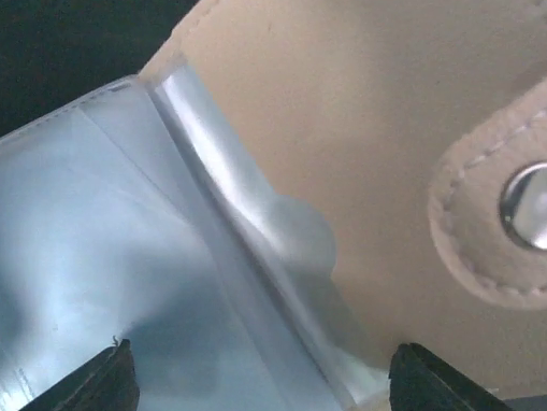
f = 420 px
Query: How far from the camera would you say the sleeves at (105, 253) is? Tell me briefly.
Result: 9.1 cm or so.
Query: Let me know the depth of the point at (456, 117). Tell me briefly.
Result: It's about 8.1 cm away.
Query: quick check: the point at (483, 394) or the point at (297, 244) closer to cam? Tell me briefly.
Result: the point at (483, 394)
